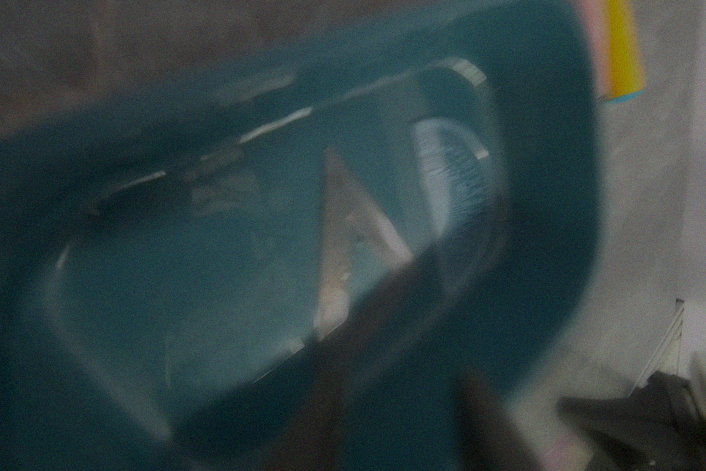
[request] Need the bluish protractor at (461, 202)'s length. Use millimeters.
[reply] 100
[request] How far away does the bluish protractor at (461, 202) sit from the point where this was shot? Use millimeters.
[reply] 198
